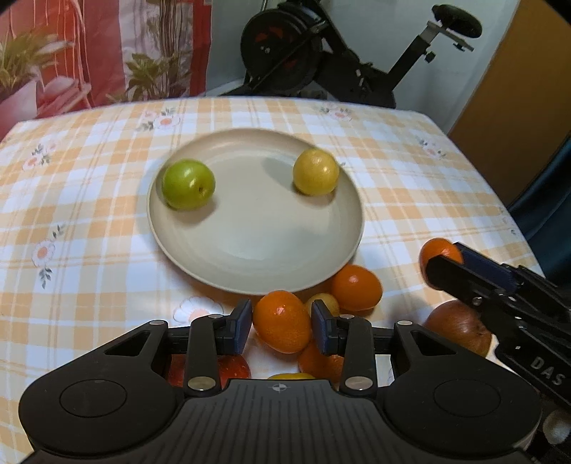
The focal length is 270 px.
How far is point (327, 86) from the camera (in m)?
1.103
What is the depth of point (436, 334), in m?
0.080
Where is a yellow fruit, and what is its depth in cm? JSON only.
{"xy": [315, 171], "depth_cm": 24.3}
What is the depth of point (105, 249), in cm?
20.2
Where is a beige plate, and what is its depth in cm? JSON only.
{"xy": [257, 257], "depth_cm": 22.2}
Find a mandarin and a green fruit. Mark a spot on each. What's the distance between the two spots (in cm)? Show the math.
Mandarin: at (284, 321), depth ≈ 14.5 cm
Green fruit: at (188, 184), depth ≈ 20.7 cm
Difference across the image ≈ 11.9 cm
Depth difference = 20.7 − 14.5 = 6.2 cm
Total distance = √(difference across the image² + depth difference²) = √(11.9² + 6.2²) = 13.4 cm
